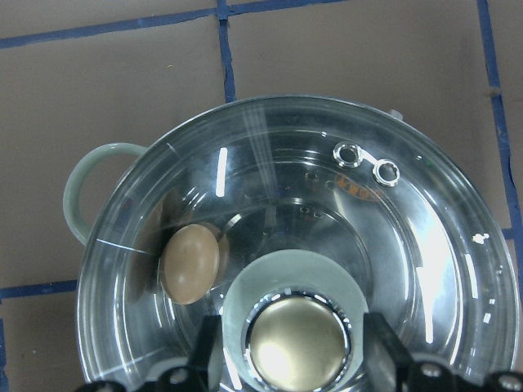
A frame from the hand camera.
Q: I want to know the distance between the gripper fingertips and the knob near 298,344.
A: 0.010 m
